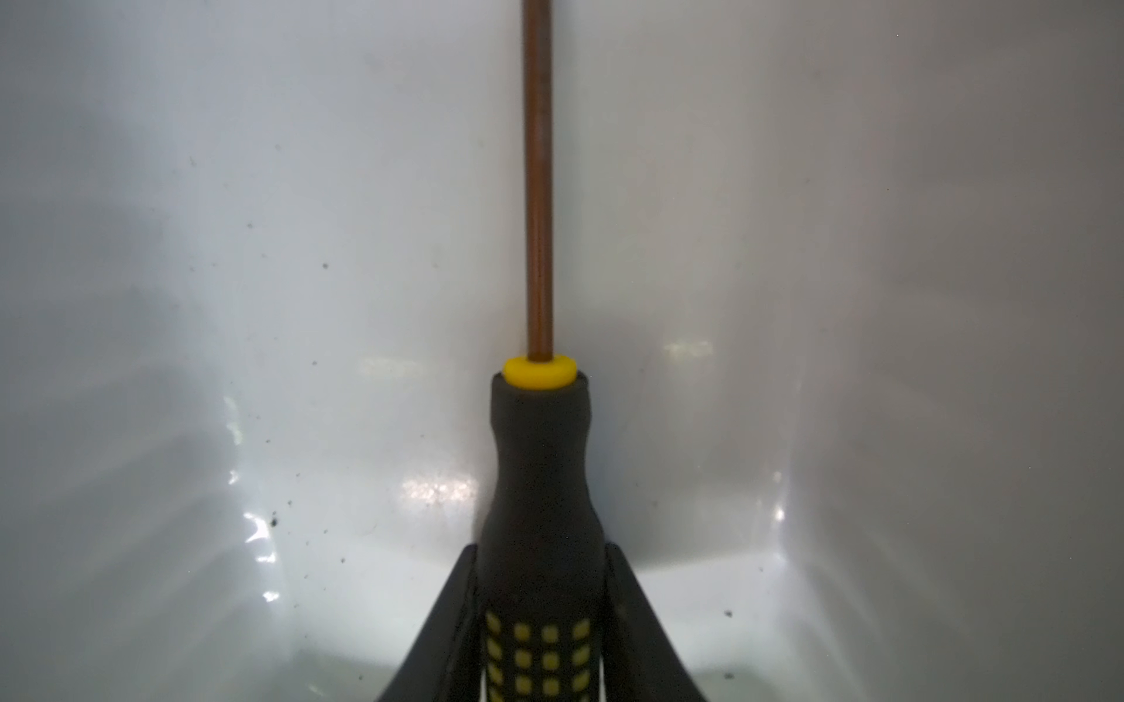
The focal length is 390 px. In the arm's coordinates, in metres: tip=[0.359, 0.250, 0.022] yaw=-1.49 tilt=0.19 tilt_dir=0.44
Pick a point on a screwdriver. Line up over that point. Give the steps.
Screwdriver: at (542, 474)
Where the gripper would land: (556, 572)
Error right in the picture ≈ -0.002 m
Error up in the picture ≈ 0.031 m
Picture right, in the arm's axes = (cos(yaw), sin(yaw)) = (cos(-1.49), sin(-1.49)) = (0.081, -0.997)
Picture up, in the arm's axes = (-sin(yaw), cos(yaw)) = (0.997, 0.081)
Move = error right * picture right + error up * picture up = -0.002 * (0.081, -0.997) + 0.031 * (0.997, 0.081) = (0.031, 0.005) m
New position = tip + move = (0.359, 0.250) + (0.031, 0.005) = (0.390, 0.255) m
Length of the move = sqrt(0.031^2 + 0.005^2) = 0.031 m
Lined up already (within 0.02 m)? 0.031 >= 0.02, so no
